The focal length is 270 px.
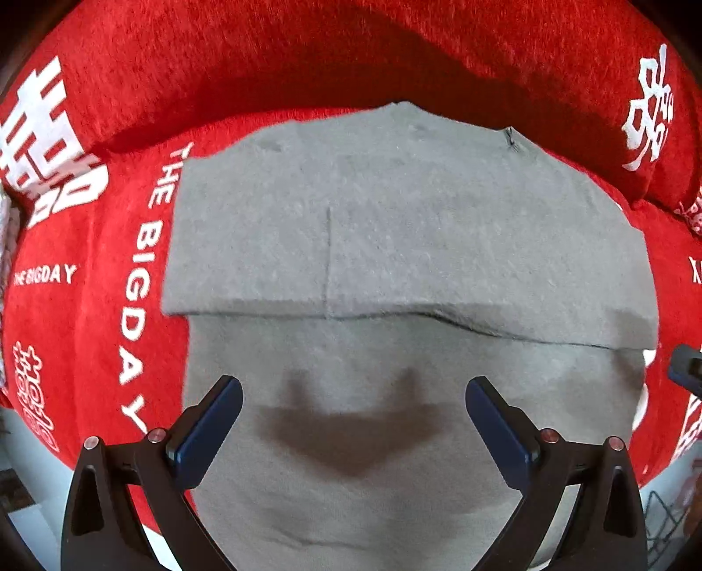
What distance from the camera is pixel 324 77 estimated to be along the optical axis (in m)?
0.22

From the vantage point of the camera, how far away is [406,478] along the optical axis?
135mm

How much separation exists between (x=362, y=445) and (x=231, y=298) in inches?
4.78

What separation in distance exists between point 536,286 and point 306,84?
0.996ft

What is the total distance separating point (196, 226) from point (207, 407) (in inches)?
6.15

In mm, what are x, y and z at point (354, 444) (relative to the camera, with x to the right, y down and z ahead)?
(3, 87, 144)

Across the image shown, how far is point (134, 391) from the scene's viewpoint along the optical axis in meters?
0.18

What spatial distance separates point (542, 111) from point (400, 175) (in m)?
0.23

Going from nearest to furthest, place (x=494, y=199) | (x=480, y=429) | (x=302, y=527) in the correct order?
(x=480, y=429) < (x=302, y=527) < (x=494, y=199)

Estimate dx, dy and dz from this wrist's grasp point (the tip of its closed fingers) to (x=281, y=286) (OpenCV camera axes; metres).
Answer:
(-0.042, -0.042, 0.030)

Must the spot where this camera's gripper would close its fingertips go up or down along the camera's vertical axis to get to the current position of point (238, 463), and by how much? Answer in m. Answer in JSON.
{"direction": "down", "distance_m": 0.069}

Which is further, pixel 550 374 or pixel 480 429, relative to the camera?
pixel 550 374

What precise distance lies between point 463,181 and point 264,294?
0.17 metres

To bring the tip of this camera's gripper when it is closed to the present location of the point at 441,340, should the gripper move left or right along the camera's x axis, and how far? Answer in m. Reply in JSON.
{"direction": "right", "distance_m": 0.056}

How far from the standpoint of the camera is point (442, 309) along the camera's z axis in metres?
0.16

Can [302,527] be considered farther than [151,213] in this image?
No

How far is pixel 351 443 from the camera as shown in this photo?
0.474 feet

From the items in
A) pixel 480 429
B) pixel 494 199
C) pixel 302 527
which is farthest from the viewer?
pixel 494 199

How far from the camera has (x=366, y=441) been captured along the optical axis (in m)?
0.14

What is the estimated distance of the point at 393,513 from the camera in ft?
0.43

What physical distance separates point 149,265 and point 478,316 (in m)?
0.28

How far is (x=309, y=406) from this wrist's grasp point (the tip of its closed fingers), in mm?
43

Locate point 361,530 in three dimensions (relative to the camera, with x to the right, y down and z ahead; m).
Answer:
(0.007, 0.151, 0.128)

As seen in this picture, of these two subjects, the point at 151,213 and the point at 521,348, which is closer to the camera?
the point at 521,348

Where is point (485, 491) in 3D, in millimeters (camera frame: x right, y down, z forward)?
(91, 130, 130)

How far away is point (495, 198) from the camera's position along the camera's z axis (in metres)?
0.19

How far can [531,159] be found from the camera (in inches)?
8.64
